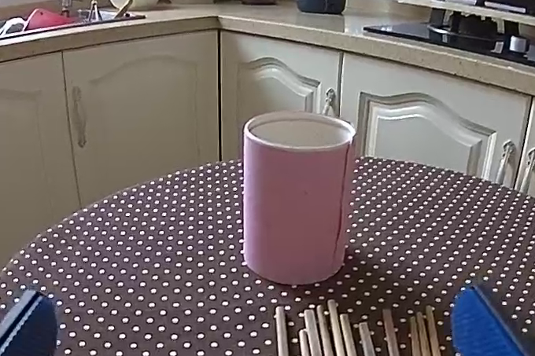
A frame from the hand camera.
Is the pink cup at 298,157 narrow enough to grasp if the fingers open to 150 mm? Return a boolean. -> True
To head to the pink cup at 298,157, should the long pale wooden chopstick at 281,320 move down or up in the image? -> Up.
